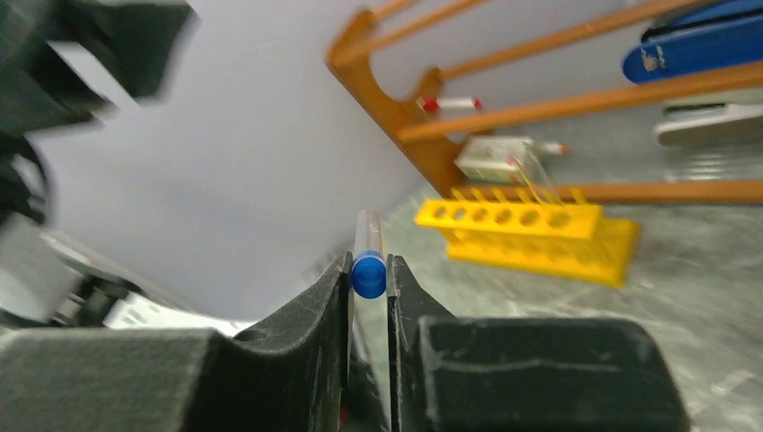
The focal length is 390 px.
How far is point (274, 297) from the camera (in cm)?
78.0
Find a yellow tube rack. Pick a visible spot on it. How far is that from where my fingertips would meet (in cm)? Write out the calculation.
Where the fingertips would meet: at (373, 263), depth ~ 14.9 cm
Yellow tube rack: at (554, 225), depth ~ 39.1 cm
Ahead = object depth - fingertip depth = 39.1 - 14.9 = 24.2 cm
Right of the fingertips ~ 17.3 cm
Down from the fingertips ~ -0.7 cm
Total distance = sqrt(ahead**2 + right**2 + down**2) = sqrt(24.2**2 + 17.3**2 + (-0.7)**2) = 29.8 cm
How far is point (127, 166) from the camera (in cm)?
58.2
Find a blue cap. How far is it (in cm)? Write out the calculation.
Location: (369, 269)
Edges: (368, 256), (368, 298)
Apparent size = 298 - 256 = 42 px
Physical size ~ 1.4 cm
Depth = focal length * physical size / apparent size = 390 * 1.4 / 42 = 13.0 cm
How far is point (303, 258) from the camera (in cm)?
75.7
